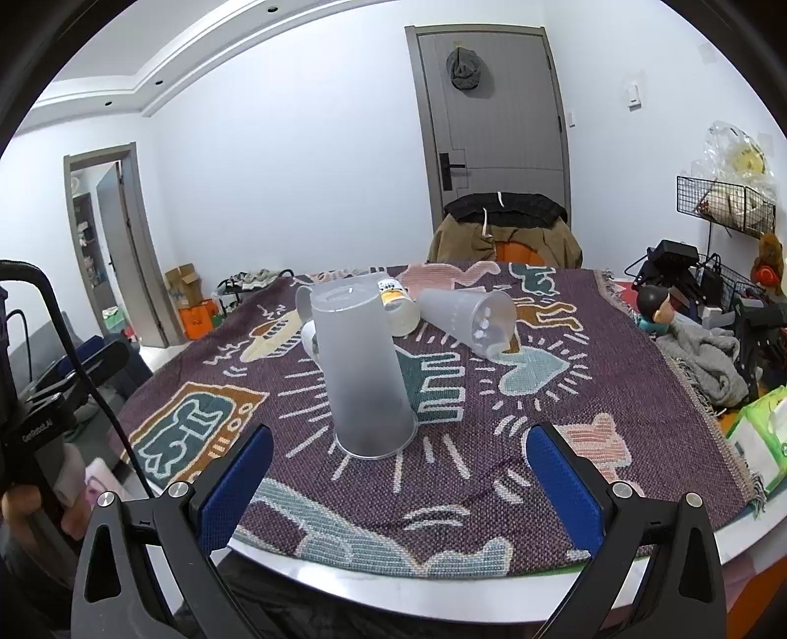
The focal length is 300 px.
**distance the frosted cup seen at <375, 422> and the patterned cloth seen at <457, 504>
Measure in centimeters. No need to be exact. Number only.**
10

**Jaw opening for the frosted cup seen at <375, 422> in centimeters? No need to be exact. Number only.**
6

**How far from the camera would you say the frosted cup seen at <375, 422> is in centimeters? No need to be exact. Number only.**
26

